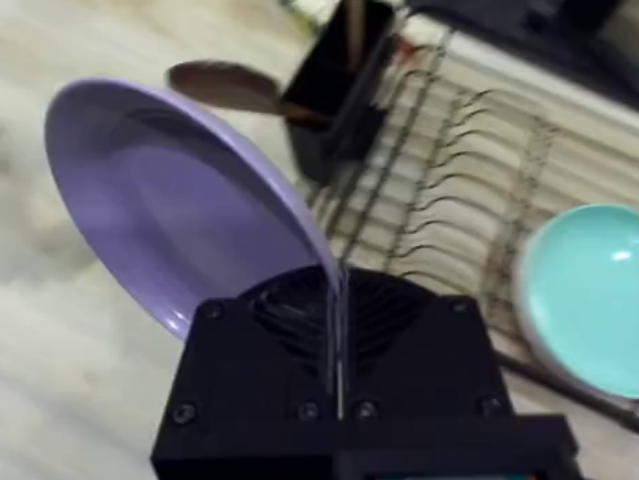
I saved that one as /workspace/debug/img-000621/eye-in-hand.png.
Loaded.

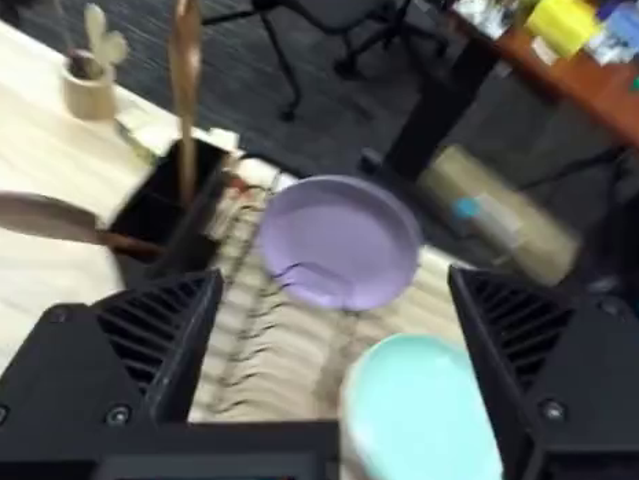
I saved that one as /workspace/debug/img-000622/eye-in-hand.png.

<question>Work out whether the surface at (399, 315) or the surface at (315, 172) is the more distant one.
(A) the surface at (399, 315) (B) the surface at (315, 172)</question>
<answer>B</answer>
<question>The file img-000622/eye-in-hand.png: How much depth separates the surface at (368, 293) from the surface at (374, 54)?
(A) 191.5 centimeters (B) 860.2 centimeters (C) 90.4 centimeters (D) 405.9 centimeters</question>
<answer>A</answer>
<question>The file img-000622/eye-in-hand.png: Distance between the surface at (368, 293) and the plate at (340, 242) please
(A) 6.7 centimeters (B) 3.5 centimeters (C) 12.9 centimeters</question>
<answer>A</answer>
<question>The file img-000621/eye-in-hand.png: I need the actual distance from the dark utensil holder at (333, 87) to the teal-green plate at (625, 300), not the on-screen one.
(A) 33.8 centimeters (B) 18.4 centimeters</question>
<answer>A</answer>
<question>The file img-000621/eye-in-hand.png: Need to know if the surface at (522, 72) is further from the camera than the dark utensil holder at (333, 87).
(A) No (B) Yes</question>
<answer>B</answer>
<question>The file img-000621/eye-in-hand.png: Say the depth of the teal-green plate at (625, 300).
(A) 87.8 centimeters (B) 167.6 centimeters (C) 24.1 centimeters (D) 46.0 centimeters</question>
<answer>D</answer>
